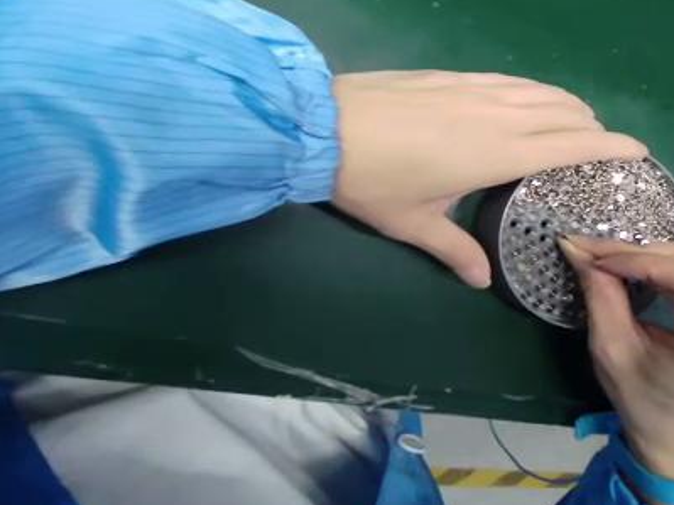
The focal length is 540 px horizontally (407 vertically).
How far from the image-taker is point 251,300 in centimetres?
23.1

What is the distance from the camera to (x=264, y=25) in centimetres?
17.0

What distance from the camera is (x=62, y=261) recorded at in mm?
192

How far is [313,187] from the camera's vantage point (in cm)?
17.6

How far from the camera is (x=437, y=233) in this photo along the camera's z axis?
0.703 ft

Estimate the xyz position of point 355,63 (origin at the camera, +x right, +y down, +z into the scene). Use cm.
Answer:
(0.6, -10.4, 21.3)

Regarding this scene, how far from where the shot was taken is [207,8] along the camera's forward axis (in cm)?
16.1

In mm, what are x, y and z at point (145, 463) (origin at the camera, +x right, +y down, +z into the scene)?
(-84, 124, 319)

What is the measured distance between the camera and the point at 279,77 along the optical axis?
0.148 m

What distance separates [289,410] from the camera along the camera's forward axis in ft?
1.314

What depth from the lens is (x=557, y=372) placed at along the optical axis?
0.944 feet
